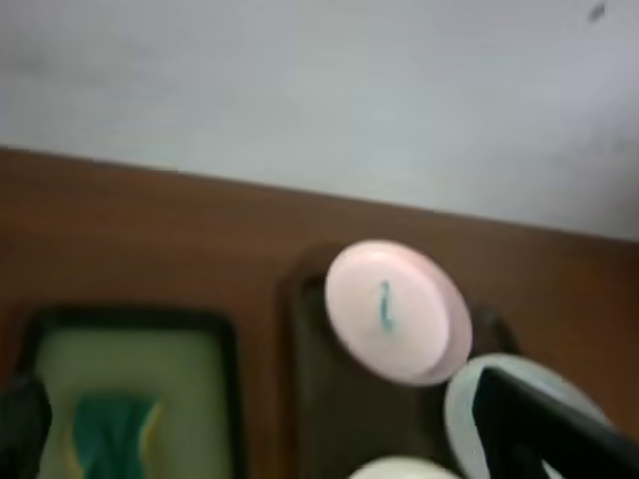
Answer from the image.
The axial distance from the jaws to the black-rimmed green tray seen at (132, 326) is 28.2 centimetres.
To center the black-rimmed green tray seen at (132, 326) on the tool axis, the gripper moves 13.3 centimetres to the left and 19.7 centimetres down.
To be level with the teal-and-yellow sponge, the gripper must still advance 17.4 centimetres.
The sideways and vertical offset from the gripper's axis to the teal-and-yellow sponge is 12.3 centimetres to the left and 21.4 centimetres down.
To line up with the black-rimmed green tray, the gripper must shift left.
